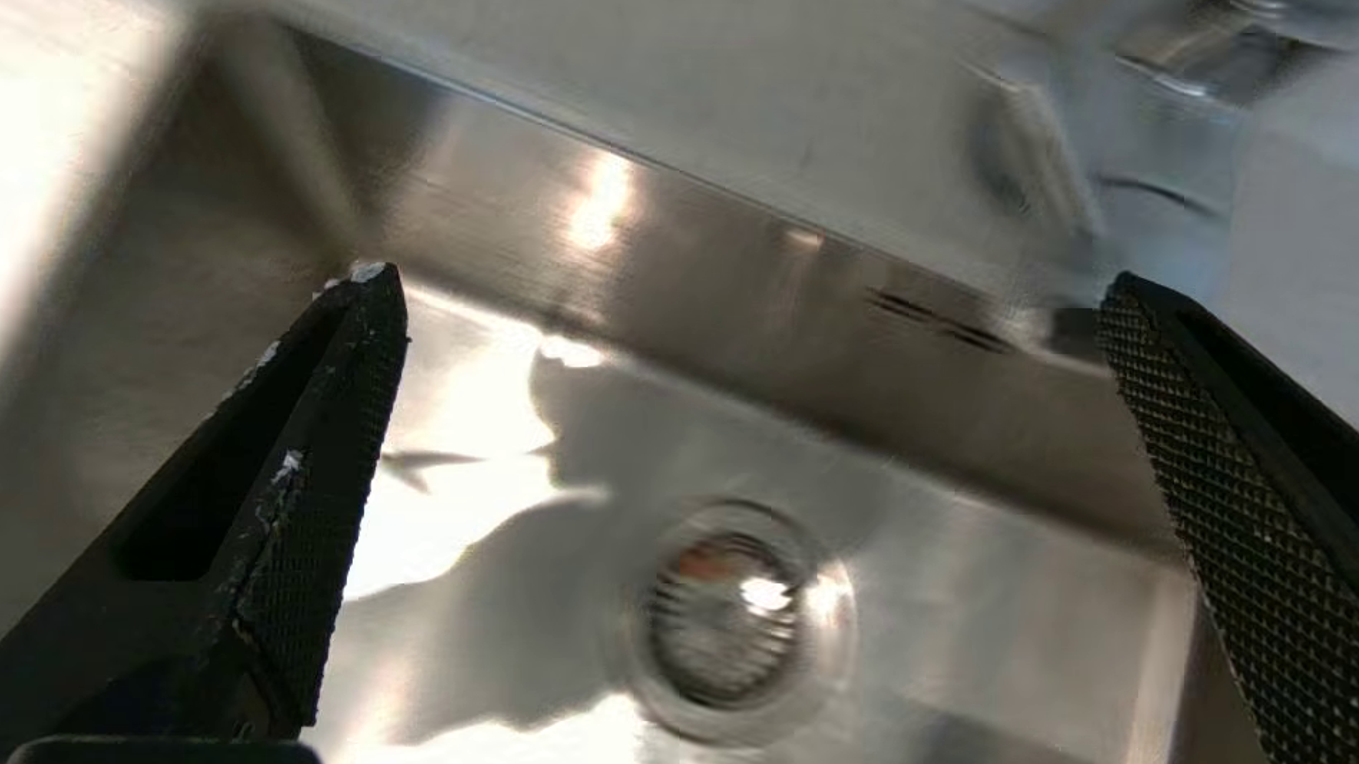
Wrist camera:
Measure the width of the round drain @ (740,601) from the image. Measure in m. ~0.115 m
